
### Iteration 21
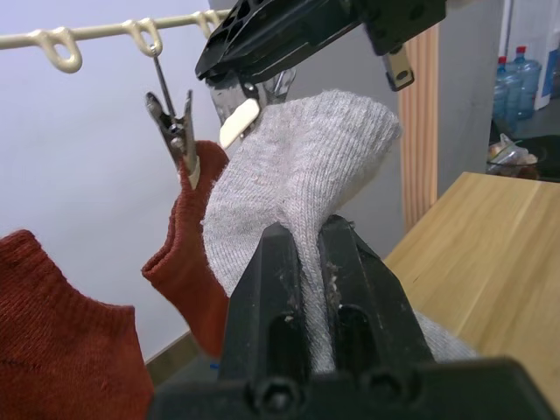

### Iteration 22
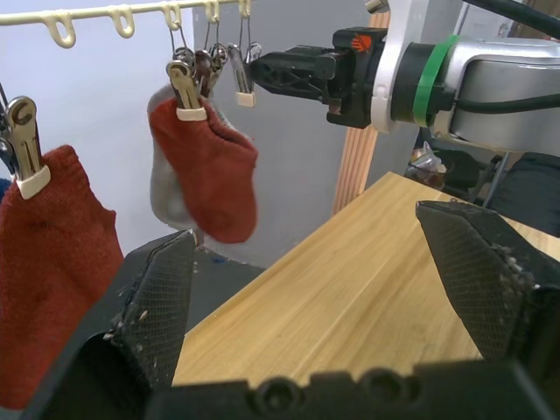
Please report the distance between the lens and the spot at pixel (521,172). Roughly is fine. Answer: 37 inches
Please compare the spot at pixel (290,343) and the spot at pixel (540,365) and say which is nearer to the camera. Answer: the spot at pixel (540,365)
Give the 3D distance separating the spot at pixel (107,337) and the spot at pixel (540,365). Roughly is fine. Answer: 3 inches
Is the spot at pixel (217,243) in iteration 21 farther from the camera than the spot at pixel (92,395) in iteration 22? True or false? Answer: true
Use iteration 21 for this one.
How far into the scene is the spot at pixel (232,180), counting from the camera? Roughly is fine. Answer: 5 inches
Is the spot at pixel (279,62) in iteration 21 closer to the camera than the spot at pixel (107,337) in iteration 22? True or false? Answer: false
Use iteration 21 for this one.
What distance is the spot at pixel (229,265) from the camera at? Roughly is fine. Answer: 5 inches
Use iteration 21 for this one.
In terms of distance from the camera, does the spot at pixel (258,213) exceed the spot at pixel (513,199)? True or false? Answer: false
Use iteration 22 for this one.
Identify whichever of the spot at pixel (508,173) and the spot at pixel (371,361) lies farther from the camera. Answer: the spot at pixel (508,173)
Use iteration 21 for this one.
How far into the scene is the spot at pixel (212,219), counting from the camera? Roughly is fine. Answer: 5 inches
